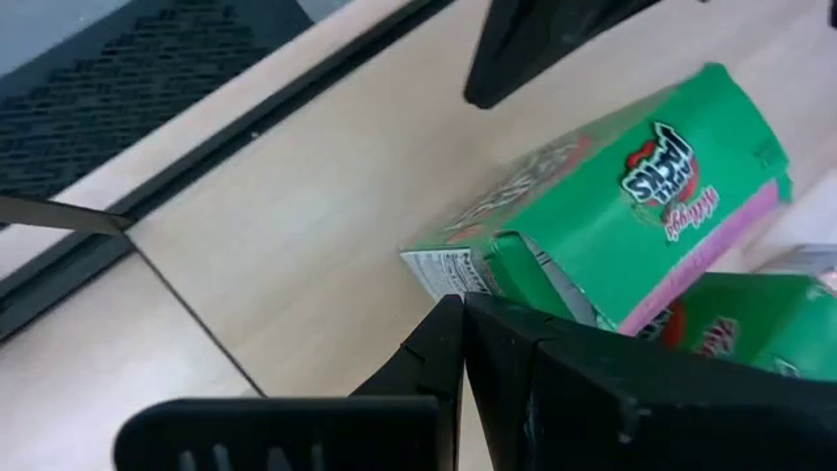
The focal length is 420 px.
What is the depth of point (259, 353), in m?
0.189
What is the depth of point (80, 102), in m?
0.453
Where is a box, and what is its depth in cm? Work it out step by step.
Pixel: (623, 204)
Edge pixels: (511, 298), (754, 108)
Apparent size = √((754 - 511)² + (298 - 108)²) = 308 px
Physical size ≈ 7.1 cm
Depth = focal length × physical size / apparent size = 420 × 7.1 / 308 = 9.7 cm
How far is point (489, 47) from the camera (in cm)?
14.4
